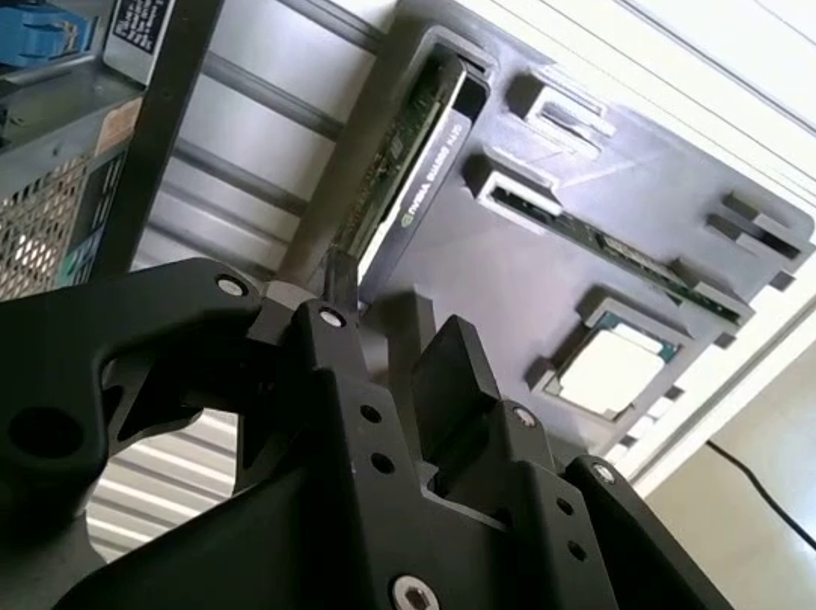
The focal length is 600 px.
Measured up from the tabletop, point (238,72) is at 0.0 centimetres.
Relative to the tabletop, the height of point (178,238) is 0.0 centimetres.
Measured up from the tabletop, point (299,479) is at 21.0 centimetres.
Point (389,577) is 22.9 centimetres above the tabletop.
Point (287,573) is 22.5 centimetres above the tabletop.
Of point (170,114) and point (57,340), point (170,114) is lower.
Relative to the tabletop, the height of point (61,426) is 21.6 centimetres.
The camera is 26.9 centimetres above the tabletop.
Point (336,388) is 19.7 centimetres above the tabletop.
